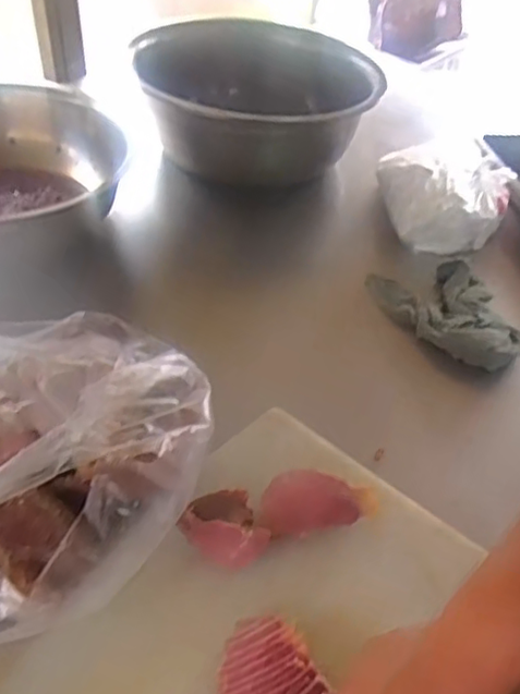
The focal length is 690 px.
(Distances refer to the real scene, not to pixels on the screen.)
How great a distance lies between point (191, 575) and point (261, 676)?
104mm

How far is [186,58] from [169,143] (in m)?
0.26

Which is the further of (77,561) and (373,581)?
(373,581)

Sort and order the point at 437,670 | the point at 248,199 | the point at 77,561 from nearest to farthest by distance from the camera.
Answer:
the point at 437,670, the point at 77,561, the point at 248,199

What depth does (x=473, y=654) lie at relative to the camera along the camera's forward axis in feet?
1.14

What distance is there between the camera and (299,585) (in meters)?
0.56

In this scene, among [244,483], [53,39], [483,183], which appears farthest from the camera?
[53,39]

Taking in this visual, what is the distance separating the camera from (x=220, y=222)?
46.42 inches

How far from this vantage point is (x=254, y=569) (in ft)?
1.87

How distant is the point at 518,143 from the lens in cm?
122.3

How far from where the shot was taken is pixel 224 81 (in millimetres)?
1289

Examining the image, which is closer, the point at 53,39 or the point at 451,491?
the point at 451,491

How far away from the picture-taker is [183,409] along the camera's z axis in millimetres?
574

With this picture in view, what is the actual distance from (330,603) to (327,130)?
70.5 cm

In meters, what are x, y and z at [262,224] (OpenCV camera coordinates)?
(0.005, -0.205, 1.175)

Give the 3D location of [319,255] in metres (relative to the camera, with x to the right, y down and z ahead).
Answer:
(0.104, -0.156, 1.182)

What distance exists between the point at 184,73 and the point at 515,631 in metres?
1.18

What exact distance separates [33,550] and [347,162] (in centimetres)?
93.0

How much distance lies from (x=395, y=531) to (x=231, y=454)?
175 mm

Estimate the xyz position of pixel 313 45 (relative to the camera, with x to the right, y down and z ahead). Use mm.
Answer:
(93, -517, 1206)

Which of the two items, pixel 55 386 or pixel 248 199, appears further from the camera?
pixel 248 199

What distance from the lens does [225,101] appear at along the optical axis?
130.7 centimetres

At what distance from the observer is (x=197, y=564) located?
56.7cm
